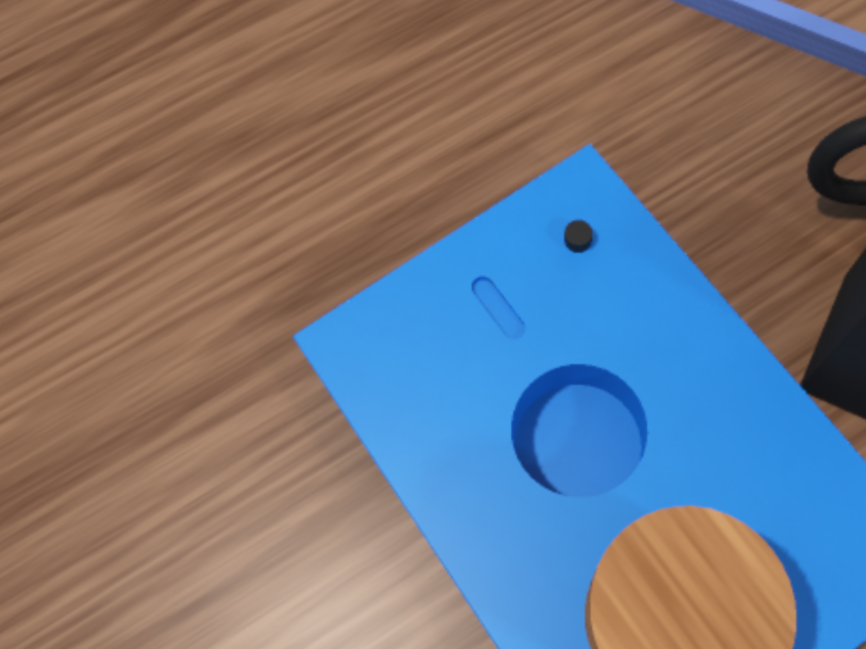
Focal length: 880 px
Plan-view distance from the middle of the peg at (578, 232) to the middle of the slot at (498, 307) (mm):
41
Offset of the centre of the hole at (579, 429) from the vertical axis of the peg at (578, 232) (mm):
74
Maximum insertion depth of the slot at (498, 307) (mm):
3
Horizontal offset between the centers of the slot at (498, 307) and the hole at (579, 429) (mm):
55
